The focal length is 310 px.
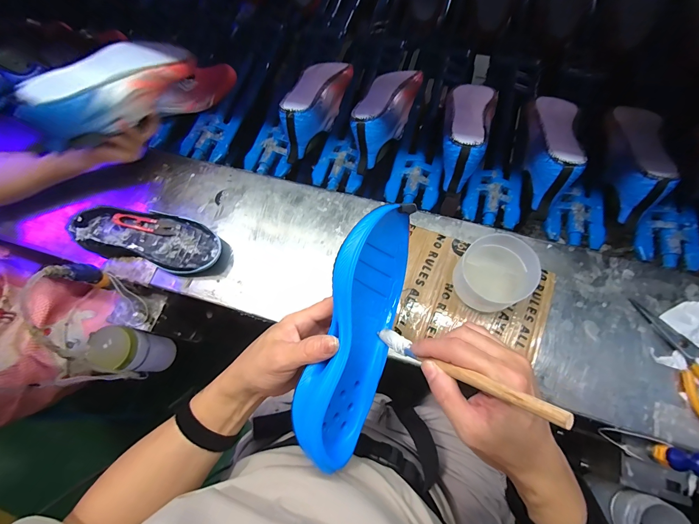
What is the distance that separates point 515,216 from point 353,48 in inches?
20.51

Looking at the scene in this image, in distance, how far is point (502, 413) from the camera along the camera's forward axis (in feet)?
0.752

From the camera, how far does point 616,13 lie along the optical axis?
651 mm

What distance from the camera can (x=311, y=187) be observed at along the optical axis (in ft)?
1.791

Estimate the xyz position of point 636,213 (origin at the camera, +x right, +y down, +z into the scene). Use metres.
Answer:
(0.448, -0.076, 0.488)

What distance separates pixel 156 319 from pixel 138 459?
10.56 inches

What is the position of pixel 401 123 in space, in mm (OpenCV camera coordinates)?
(95, -257, 578)

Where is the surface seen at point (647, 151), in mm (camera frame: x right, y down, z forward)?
(462, -172, 484)

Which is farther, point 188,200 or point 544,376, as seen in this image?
point 188,200

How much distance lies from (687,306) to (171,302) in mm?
797

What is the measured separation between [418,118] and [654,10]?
1.660 ft

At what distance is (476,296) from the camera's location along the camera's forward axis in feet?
1.297

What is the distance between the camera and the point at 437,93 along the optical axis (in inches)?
25.66

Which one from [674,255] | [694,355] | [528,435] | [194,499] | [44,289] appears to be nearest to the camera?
[528,435]

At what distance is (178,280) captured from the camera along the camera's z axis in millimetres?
503

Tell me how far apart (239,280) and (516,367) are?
1.318 ft

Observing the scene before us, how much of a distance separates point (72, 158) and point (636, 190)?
89.2 cm

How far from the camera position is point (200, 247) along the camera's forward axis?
50.8 cm

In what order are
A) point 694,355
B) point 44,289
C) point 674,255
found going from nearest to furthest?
point 694,355
point 674,255
point 44,289

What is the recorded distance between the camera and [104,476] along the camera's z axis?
13.17 inches

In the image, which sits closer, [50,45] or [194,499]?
[194,499]

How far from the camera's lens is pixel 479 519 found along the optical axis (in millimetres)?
431

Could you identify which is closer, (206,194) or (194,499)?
(194,499)
